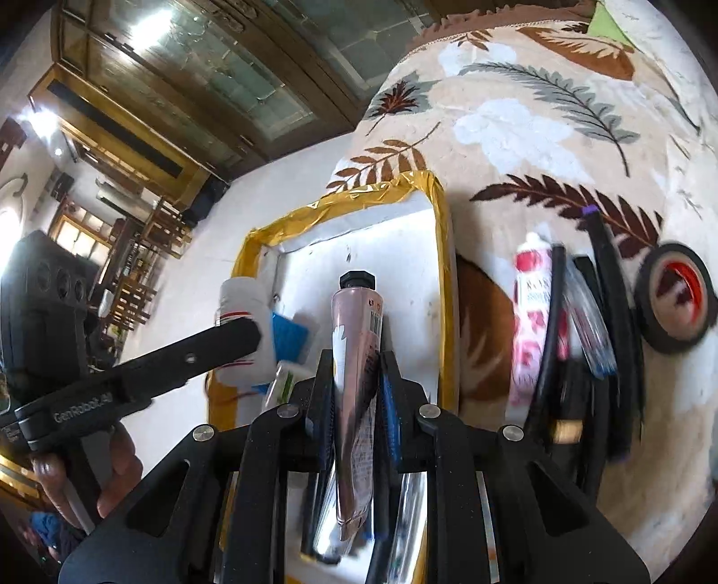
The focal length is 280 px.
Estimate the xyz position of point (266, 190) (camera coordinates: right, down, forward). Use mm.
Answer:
(-556, -639, 1565)

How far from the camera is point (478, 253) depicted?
16.5 cm

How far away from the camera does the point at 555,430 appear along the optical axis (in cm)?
9.1

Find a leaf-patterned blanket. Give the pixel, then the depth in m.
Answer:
(516, 121), 0.174 m

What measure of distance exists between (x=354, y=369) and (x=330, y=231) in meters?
0.154

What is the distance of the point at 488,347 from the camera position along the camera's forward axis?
142mm

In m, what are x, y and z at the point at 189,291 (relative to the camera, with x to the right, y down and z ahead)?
(-1.237, -0.015, 1.777)

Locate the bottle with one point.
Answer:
(238, 292)

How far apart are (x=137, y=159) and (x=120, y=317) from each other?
6.907 ft

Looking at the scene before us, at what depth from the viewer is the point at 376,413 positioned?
0.106 m

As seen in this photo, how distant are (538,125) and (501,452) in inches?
9.32

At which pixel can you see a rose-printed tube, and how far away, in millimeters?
(532, 315), 123 millimeters

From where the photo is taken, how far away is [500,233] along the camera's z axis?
0.159 m

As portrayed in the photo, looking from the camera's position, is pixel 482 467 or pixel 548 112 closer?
pixel 482 467

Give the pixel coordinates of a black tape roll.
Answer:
(678, 297)

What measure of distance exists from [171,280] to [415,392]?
2.815 metres

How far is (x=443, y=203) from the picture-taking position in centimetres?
15.4

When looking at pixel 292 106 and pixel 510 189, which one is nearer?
pixel 510 189

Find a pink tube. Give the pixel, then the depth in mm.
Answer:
[357, 315], 112 mm

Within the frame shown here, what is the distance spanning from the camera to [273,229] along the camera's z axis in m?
0.238

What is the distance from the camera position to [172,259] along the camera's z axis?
2.516 meters

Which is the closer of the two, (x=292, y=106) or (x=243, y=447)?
(x=243, y=447)
